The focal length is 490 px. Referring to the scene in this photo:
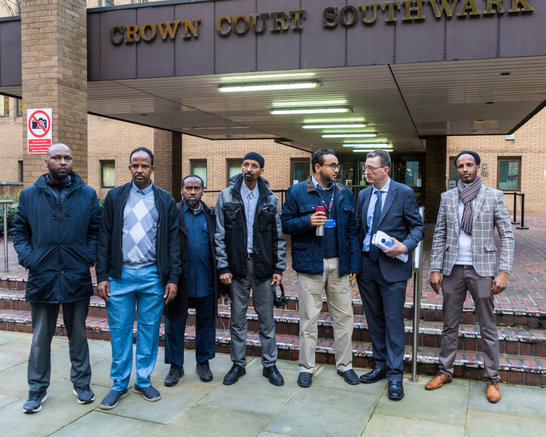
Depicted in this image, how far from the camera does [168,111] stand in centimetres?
1166

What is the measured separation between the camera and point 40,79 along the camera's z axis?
7445 millimetres

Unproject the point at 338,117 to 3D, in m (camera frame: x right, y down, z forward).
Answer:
(1.64, -2.55, 12.30)

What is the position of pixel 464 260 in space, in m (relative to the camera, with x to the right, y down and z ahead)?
(1.56, 0.34, 3.97)

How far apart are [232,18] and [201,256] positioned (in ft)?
14.5

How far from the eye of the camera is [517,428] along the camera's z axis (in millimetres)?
3432

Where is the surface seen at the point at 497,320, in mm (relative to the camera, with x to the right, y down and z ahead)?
(2242, 1020, 4871)

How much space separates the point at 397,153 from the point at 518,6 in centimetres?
1608

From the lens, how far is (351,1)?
6730 mm

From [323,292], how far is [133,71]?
4.75 meters

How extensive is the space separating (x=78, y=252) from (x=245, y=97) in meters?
6.48

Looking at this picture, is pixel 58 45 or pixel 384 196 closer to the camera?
pixel 384 196

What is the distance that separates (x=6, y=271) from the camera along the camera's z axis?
23.5ft

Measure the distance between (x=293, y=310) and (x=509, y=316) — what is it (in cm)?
225

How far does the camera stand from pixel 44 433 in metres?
3.38

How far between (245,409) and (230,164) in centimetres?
2014

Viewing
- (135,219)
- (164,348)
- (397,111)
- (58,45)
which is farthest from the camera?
(397,111)

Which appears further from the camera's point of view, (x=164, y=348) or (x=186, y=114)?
(x=186, y=114)

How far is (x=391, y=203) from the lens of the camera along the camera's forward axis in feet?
13.4

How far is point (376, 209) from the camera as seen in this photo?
4160 mm

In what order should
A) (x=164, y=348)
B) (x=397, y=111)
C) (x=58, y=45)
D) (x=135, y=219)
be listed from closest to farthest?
(x=135, y=219) < (x=164, y=348) < (x=58, y=45) < (x=397, y=111)

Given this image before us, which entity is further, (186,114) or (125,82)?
(186,114)

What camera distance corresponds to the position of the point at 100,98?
32.8 ft
